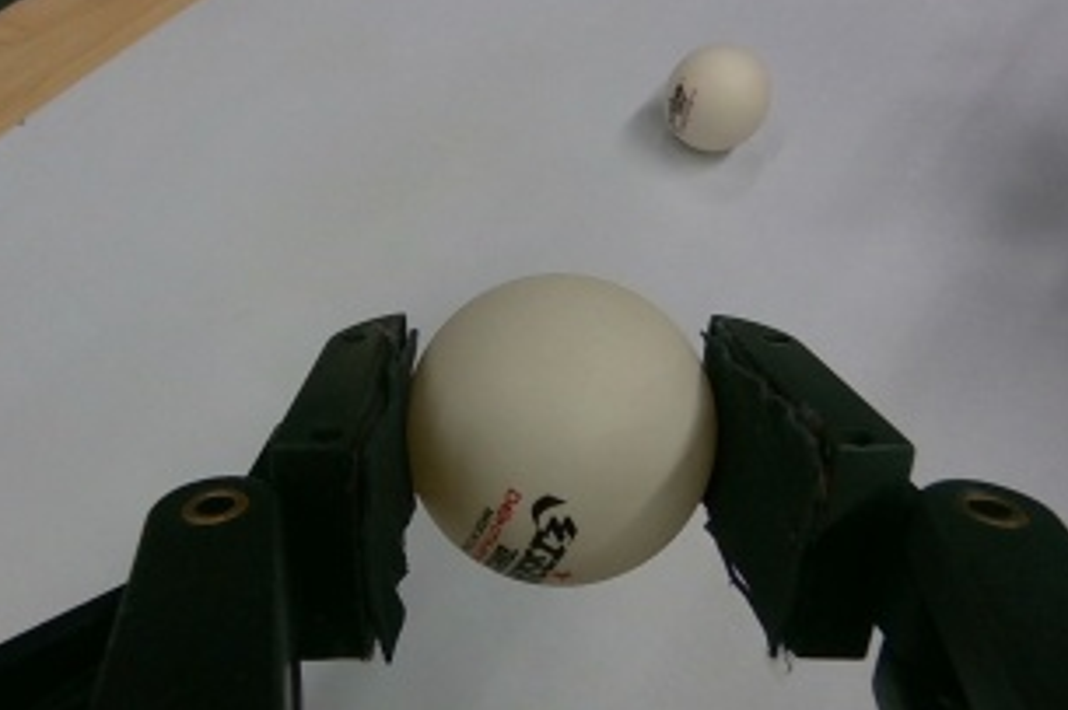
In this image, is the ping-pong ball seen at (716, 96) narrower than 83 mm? yep
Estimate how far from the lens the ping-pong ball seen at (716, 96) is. 28.1 cm
